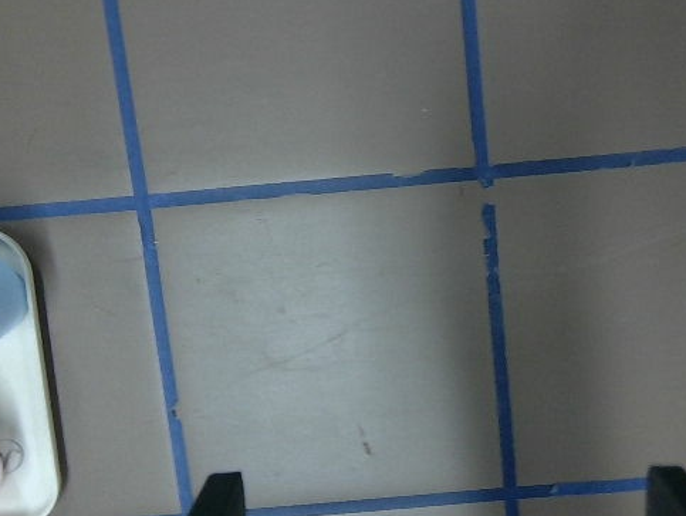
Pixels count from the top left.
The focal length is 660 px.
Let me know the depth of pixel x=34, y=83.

465 millimetres

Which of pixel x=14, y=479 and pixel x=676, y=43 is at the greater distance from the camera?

pixel x=14, y=479

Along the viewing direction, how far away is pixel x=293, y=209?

465 millimetres

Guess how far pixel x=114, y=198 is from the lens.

474 millimetres

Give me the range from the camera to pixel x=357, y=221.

463 millimetres

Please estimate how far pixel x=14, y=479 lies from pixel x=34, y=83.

289 millimetres

